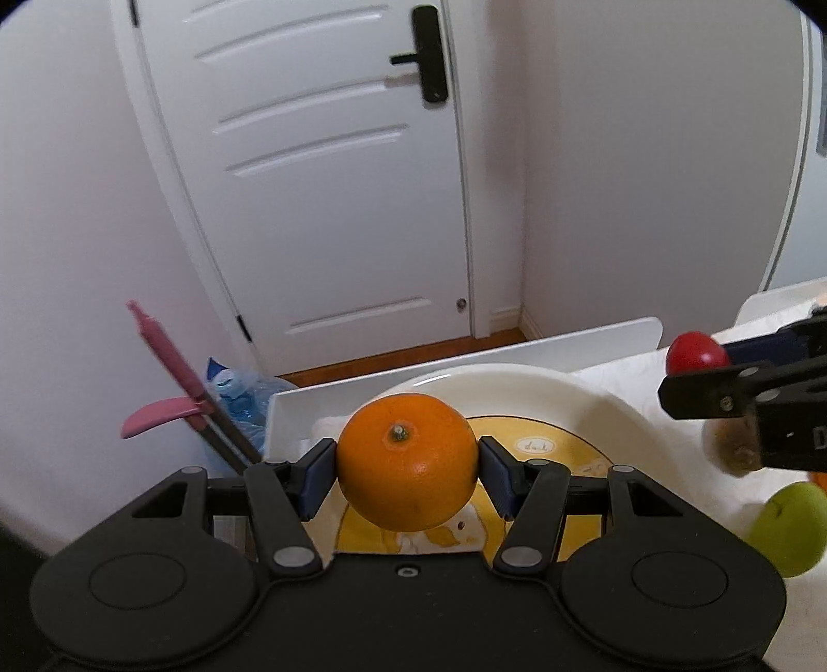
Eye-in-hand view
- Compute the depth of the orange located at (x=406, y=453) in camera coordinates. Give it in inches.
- roughly 4.8 in
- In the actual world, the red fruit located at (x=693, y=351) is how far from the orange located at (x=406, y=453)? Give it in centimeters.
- roughly 12.1 cm
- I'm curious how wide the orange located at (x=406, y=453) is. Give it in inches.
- roughly 2.0 in
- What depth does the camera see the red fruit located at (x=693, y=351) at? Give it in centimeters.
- roughly 12.5 cm
